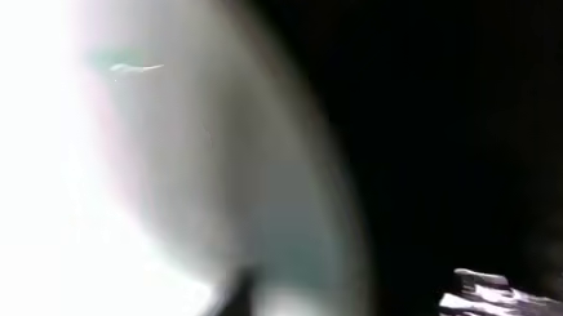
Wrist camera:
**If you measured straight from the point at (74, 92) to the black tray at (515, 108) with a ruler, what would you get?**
approximately 4 inches

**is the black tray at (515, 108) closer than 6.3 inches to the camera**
yes

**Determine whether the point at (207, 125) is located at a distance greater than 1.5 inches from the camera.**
yes

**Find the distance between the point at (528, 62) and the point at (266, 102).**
approximately 2 inches

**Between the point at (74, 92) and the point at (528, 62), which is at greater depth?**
the point at (74, 92)

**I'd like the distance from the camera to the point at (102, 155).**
approximately 4 inches

